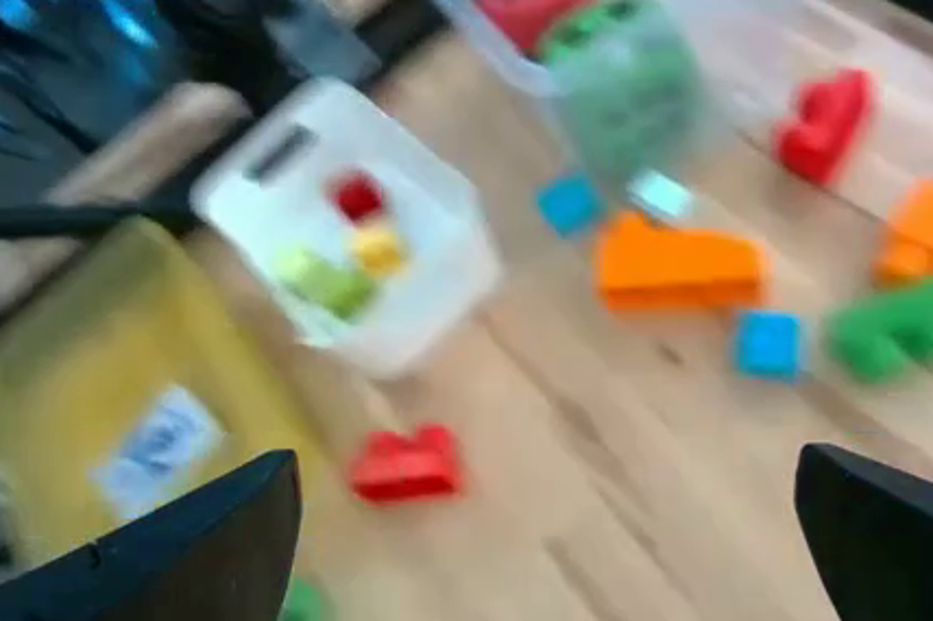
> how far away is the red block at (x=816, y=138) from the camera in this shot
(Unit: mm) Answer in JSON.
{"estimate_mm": 416}
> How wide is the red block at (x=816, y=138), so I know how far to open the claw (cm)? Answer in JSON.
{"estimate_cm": 4.0}
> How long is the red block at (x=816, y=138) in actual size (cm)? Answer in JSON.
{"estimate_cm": 6.8}
